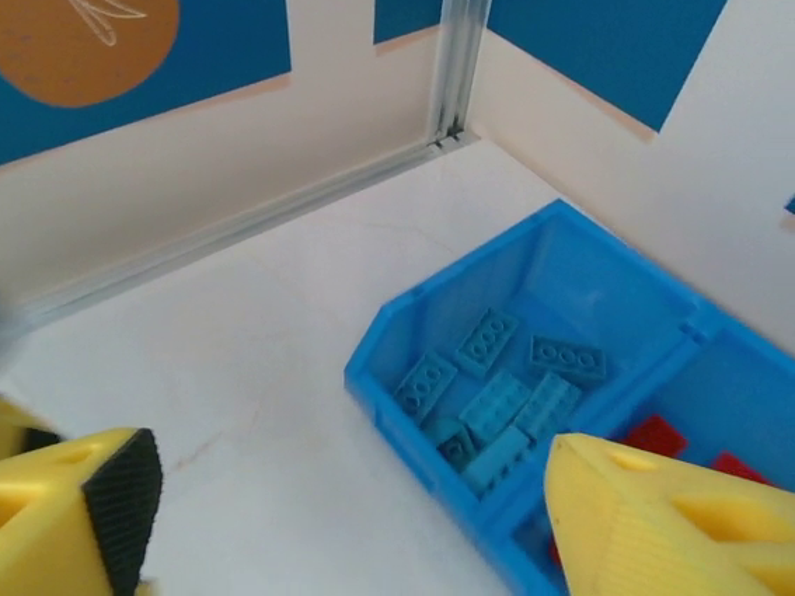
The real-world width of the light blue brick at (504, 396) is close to 0.033m.
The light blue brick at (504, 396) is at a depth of 0.457m.
